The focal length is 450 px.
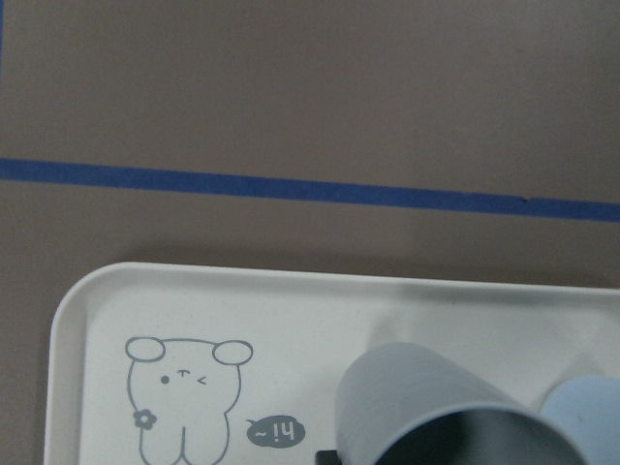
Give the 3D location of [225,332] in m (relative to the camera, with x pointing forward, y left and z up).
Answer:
(0.217, 0.041, -0.047)

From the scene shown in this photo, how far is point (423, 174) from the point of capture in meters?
0.23

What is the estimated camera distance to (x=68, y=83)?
212mm

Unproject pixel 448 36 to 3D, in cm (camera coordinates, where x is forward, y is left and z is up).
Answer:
(23.1, -7.1, 10.2)

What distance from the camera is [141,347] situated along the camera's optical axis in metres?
0.21

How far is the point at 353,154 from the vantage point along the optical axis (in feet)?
0.74

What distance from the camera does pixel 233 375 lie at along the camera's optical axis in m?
0.22

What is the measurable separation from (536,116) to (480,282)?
3.63 inches

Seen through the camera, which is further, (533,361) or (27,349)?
(533,361)

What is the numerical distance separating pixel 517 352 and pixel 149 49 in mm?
237

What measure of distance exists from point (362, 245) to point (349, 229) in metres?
0.01

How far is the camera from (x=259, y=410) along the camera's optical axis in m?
0.22

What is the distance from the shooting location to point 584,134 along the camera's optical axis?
0.786 feet

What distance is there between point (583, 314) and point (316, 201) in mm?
152

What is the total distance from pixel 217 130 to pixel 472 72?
0.13 m

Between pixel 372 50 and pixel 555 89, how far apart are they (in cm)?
10.0

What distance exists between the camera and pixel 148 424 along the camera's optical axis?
214 mm

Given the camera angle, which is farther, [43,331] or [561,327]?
[561,327]

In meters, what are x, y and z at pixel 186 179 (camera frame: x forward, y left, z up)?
(0.218, 0.060, 0.027)

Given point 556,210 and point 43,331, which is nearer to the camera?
point 43,331

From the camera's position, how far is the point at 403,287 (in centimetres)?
22.2
